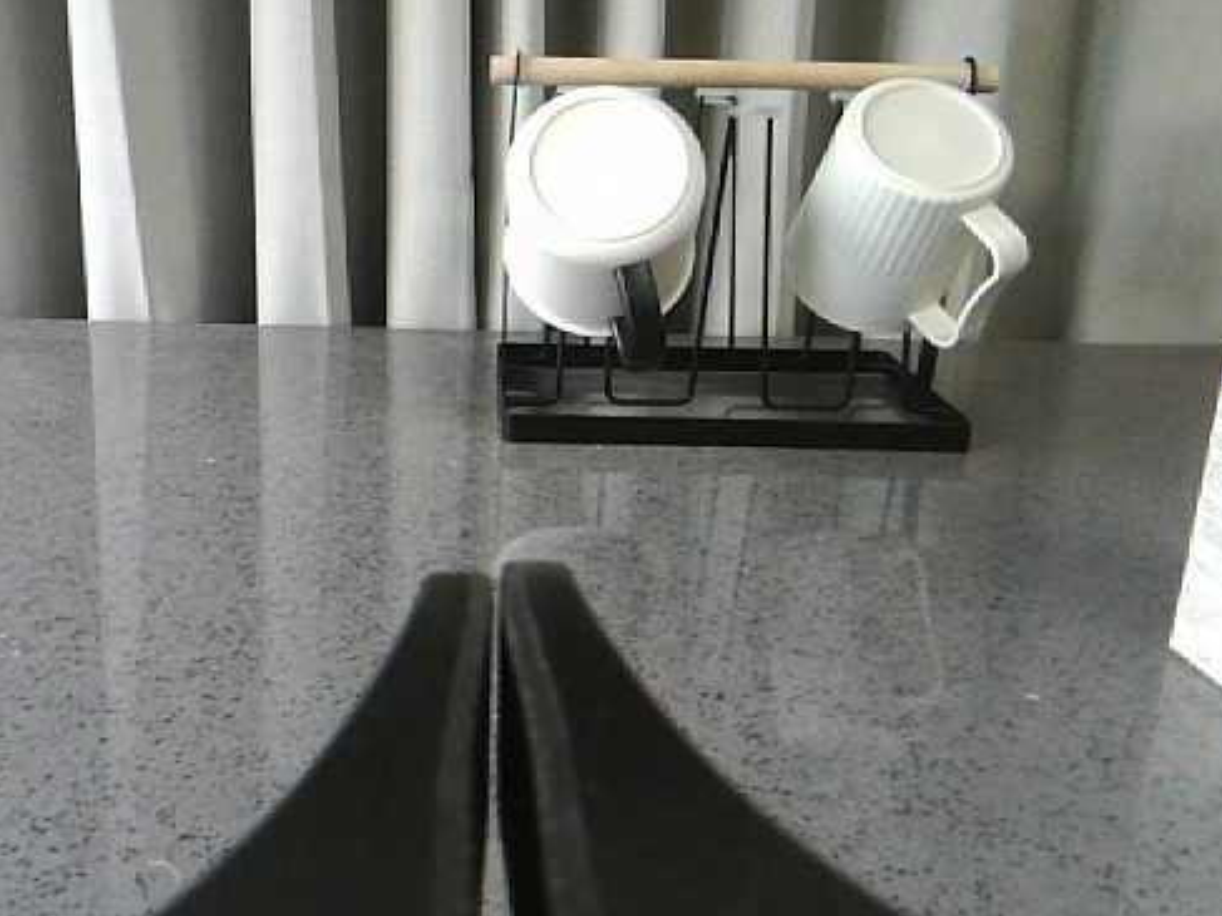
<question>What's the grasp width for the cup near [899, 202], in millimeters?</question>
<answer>98</answer>
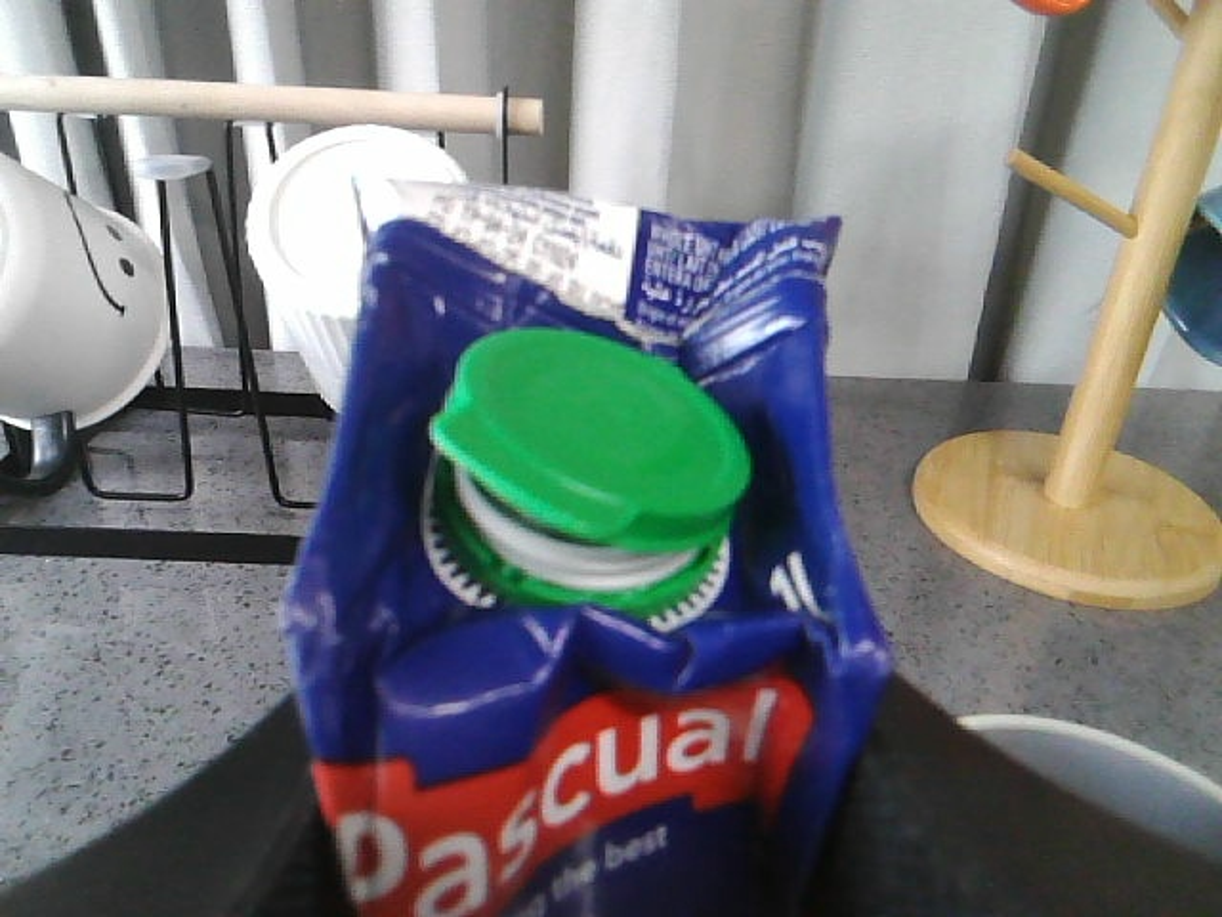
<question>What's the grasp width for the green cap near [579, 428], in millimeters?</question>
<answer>25</answer>
